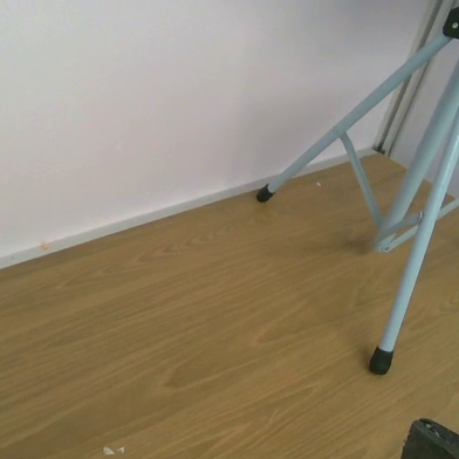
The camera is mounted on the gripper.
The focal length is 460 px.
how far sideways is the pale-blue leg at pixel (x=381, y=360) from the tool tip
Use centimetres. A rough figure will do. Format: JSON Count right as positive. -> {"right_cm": 19}
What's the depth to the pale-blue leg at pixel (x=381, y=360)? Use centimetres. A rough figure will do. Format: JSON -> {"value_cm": 45}
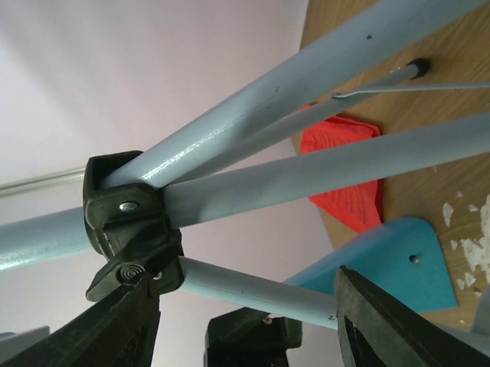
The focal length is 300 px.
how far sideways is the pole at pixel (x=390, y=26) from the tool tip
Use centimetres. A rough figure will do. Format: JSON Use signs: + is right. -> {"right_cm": 4}
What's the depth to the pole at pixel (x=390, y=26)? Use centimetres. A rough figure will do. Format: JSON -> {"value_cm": 7}
